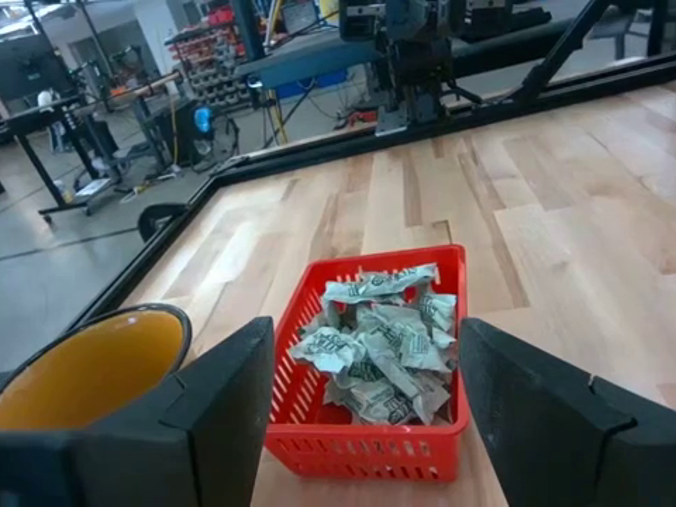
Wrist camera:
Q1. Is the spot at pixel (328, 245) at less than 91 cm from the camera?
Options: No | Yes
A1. Yes

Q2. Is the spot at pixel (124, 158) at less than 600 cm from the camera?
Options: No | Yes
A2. Yes

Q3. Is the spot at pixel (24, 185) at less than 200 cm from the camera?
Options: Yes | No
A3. No

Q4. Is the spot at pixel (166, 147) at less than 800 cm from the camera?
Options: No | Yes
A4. Yes

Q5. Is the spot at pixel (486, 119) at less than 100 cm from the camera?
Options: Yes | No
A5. Yes

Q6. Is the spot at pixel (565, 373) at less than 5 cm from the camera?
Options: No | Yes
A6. No

